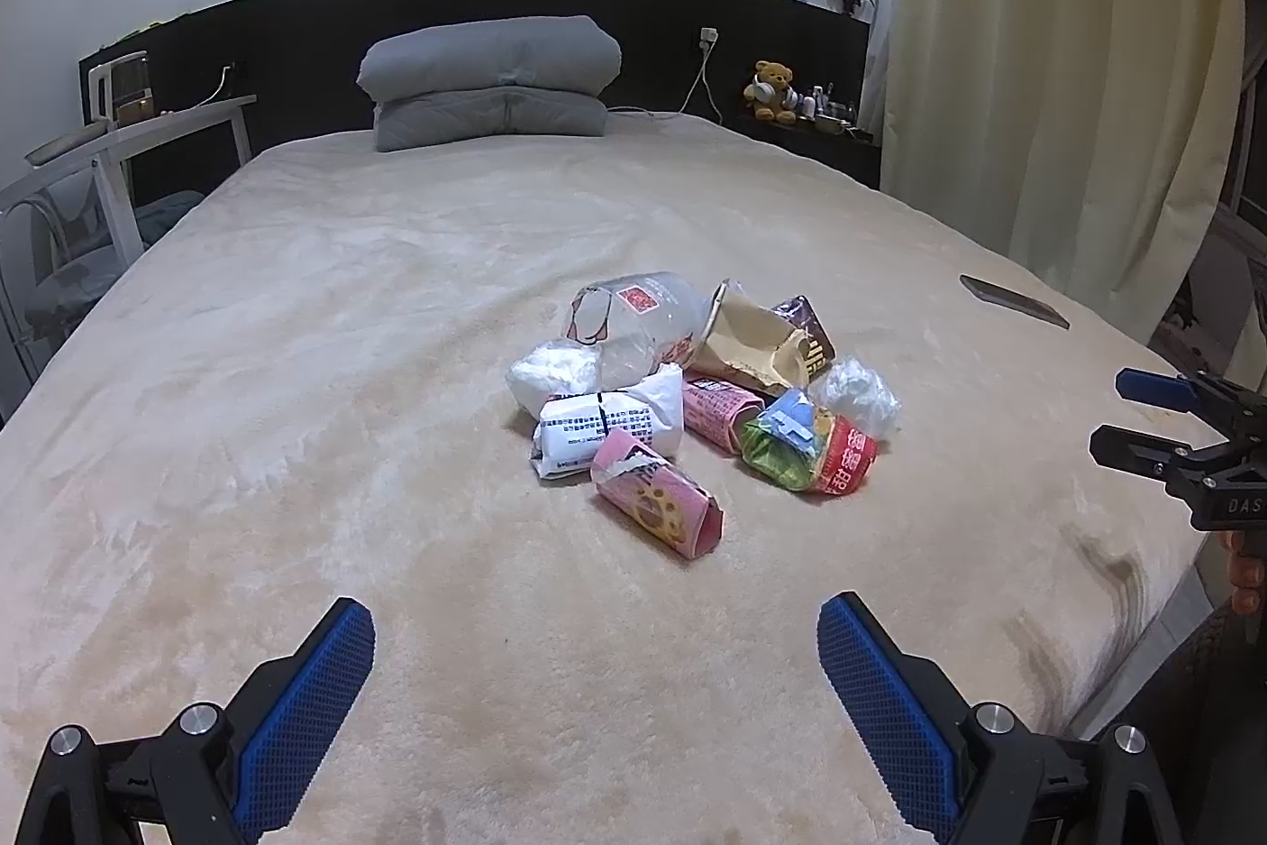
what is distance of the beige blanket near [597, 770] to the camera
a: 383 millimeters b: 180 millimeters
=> b
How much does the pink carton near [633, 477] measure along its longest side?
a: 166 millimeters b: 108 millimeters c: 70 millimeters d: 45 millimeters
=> c
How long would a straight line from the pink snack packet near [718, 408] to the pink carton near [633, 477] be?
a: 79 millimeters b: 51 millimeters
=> a
